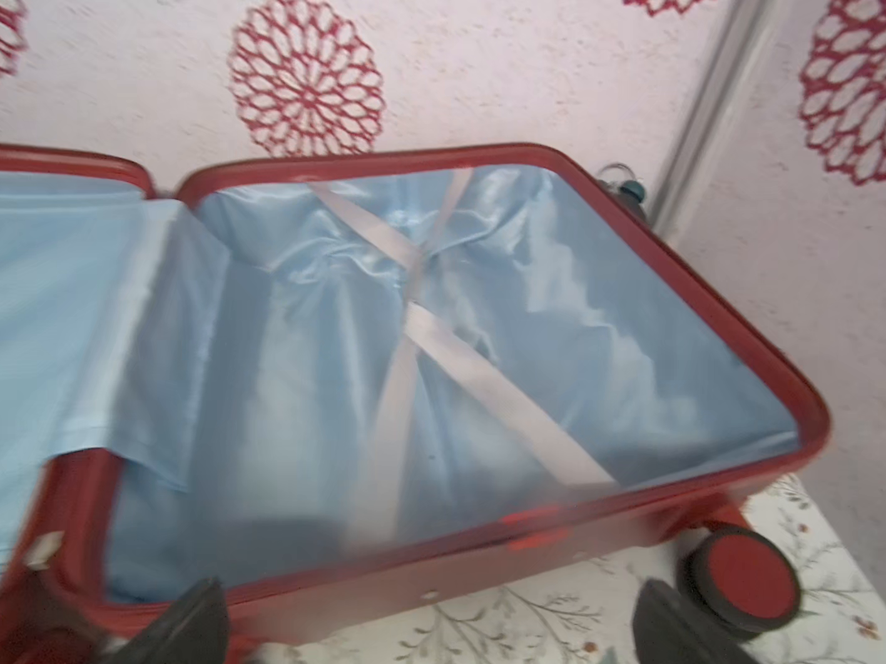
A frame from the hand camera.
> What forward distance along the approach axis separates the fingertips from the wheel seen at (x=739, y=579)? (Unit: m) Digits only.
0.122
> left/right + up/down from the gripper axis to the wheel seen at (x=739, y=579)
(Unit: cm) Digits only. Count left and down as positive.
(-19.5, 14.4)
